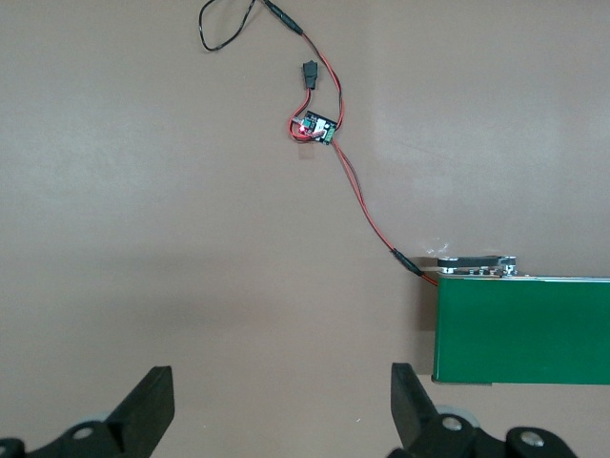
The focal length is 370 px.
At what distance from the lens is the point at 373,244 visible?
1.871 feet

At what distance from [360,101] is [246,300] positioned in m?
0.349

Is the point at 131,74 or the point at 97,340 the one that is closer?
the point at 131,74

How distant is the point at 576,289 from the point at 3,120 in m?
0.867

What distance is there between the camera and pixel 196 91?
54.9 centimetres

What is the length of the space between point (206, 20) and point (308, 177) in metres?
0.275

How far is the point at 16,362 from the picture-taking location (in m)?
0.588

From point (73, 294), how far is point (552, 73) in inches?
31.74

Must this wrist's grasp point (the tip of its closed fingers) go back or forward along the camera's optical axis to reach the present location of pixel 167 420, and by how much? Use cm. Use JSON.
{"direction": "back", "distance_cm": 2.2}

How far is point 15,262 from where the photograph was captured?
22.57 inches

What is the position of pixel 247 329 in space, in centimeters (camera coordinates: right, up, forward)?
(-9.6, -15.2, 58.4)

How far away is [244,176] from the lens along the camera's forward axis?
0.561 metres

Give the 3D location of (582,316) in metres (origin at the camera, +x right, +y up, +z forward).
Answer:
(0.381, -0.115, 0.507)

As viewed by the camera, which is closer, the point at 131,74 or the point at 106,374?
the point at 131,74

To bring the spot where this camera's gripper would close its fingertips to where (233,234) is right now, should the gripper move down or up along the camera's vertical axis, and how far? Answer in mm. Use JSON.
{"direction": "up", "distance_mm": 61}

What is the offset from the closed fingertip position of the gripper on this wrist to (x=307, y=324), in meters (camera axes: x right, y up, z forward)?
(0.009, -0.082, 0.419)

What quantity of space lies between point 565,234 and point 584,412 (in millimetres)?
294

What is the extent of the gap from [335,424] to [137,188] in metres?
0.489

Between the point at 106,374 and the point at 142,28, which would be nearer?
the point at 142,28

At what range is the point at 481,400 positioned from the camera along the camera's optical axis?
1.945 ft

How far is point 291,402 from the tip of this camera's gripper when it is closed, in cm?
48.0

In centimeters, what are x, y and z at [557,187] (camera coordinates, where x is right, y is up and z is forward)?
(38.1, 7.0, 56.0)

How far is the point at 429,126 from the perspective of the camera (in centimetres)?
55.3

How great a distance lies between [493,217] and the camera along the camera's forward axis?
0.565 metres

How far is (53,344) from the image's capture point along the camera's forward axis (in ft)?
1.923
